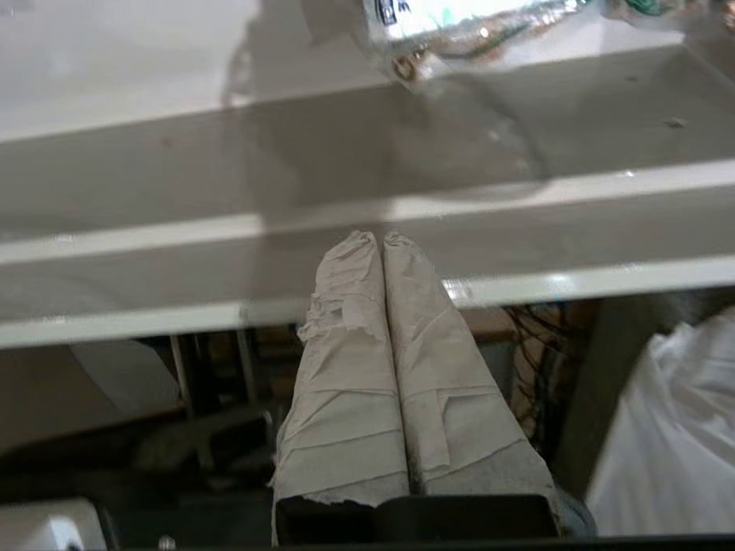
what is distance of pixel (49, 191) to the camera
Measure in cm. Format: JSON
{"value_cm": 34.1}
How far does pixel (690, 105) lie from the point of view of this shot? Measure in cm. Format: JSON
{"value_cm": 31.8}
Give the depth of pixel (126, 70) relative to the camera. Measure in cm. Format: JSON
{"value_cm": 37.7}
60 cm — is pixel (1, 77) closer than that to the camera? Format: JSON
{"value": true}
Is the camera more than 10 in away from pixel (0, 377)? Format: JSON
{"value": true}
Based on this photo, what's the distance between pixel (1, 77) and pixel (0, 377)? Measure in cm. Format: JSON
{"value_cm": 63.7}
